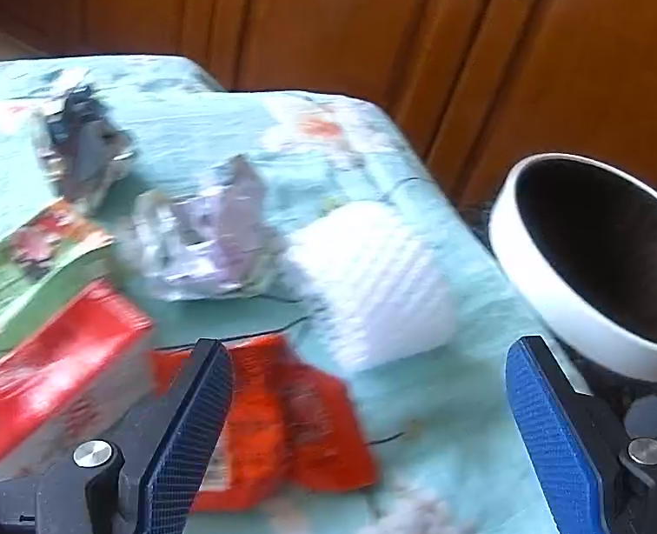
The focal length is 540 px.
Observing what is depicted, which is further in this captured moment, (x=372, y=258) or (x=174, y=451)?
(x=372, y=258)

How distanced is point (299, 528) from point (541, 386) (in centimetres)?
13.2

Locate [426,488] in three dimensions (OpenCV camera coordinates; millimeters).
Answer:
(39, 93, 213)

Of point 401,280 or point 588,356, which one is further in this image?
point 588,356

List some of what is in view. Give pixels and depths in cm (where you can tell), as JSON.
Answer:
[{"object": "pale purple wrapper", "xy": [206, 241], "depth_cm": 24.5}, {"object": "white foam sleeve", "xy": [370, 293], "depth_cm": 22.8}, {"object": "red carton", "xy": [49, 386]}, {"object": "orange wrapper", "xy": [299, 423], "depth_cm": 22.1}, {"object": "green packet", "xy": [33, 265], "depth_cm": 20.3}]

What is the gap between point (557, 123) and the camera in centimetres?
73.2

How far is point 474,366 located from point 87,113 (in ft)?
0.757

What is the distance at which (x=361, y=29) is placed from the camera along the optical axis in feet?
2.528

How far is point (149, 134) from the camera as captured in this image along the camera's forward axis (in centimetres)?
34.1

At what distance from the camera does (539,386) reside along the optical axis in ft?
0.331

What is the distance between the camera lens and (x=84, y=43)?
1.032m

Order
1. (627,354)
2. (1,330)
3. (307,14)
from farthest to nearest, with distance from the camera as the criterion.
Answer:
1. (307,14)
2. (627,354)
3. (1,330)

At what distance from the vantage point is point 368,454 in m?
0.220

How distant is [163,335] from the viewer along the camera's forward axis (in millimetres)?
237

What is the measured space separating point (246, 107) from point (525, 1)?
477mm

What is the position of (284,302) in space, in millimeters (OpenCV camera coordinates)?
(-21, 17, 266)

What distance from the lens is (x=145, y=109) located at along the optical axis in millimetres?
355

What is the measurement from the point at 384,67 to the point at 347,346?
0.652m
